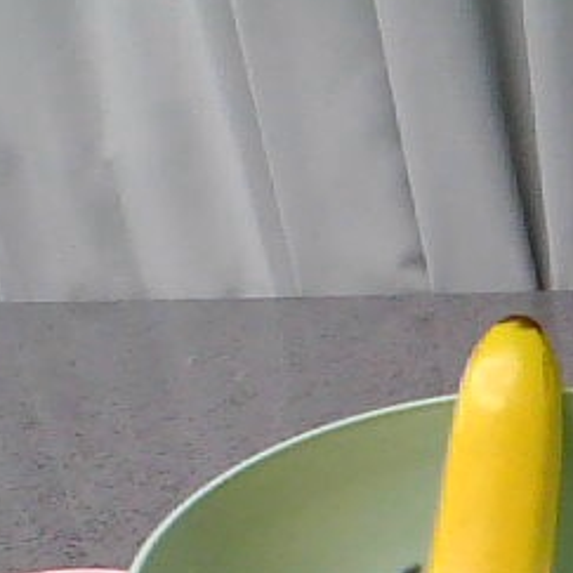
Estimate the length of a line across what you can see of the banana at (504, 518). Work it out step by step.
Real span ≈ 4.0 cm
Opposite edges: (436, 511), (556, 524)
Span in the image = √((556 - 436)² + (524 - 511)²) = 121 px
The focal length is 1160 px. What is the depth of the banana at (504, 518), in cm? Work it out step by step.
Distance = focal length · real span / span in the image = 1160 · 4.0 / 121 = 38.3 cm
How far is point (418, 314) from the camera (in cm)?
84.2
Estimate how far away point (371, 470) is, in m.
0.43
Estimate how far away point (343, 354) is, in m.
0.79
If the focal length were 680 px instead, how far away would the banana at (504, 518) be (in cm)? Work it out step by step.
Distance = focal length · real span / span in the image = 680 · 4.0 / 121 = 22.5 cm
